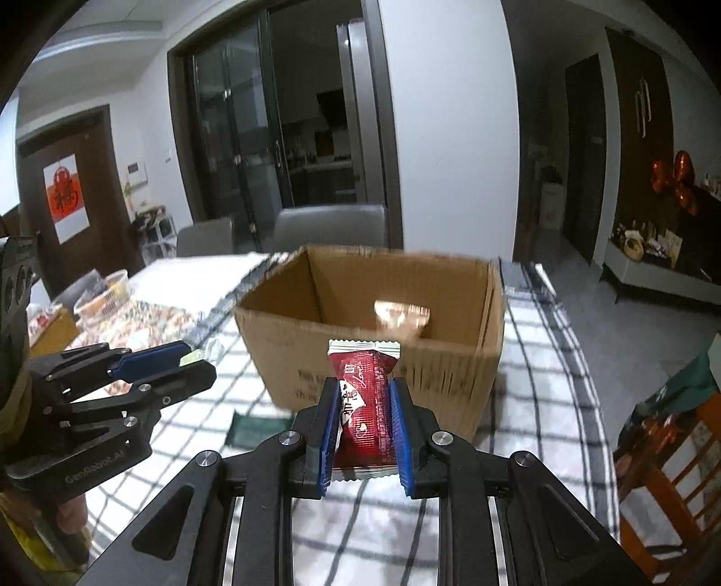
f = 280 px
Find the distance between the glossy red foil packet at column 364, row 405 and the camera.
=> 4.3 inches.
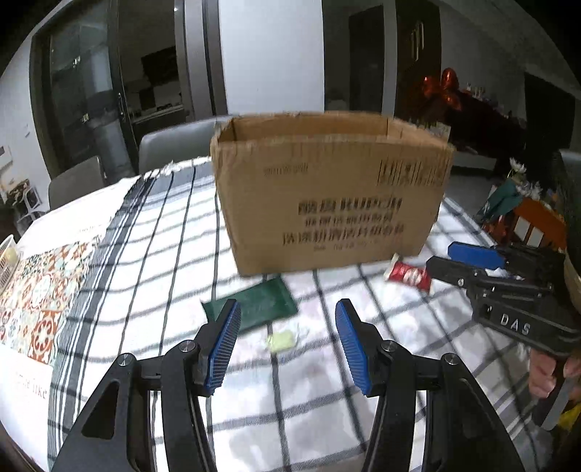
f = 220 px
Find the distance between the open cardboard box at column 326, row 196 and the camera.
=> 7.3 inches.
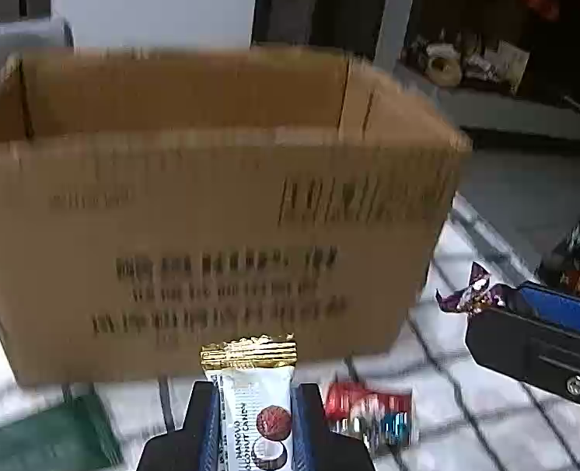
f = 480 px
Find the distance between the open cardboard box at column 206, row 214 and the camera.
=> 7.7 inches.
